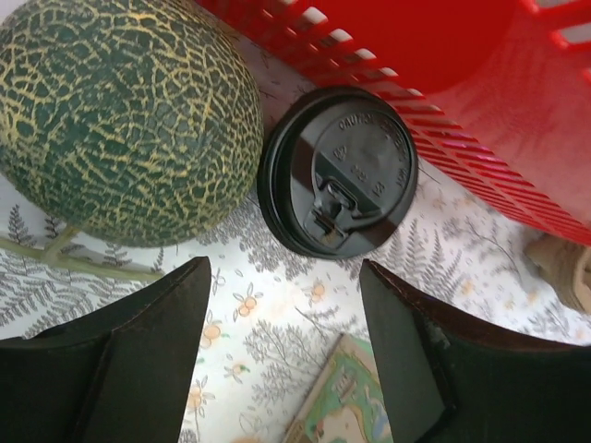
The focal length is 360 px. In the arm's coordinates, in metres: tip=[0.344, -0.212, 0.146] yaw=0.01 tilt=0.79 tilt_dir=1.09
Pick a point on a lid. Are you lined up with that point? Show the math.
Lid: pixel (339, 166)
Going straight down, the gripper lands at: (211, 218)
Gap right in the picture ≈ 0.039 m
Gap up in the picture ≈ 0.041 m
Picture right, in the arm's axes = (cos(yaw), sin(yaw)) = (cos(0.01), sin(0.01)) = (1.000, 0.010)
Picture up, in the arm's axes = (-sin(yaw), cos(yaw)) = (-0.010, 1.000)
Move = gap right * picture right + gap up * picture up = 0.039 * (1.000, 0.010) + 0.041 * (-0.010, 1.000) = (0.039, 0.041) m
Target = tip + move = (0.344, -0.212) + (0.039, 0.041) = (0.383, -0.171) m
Length of the move = sqrt(0.039^2 + 0.041^2) = 0.057 m
Lined up (within 0.02 m)? 0.057 >= 0.02, so no
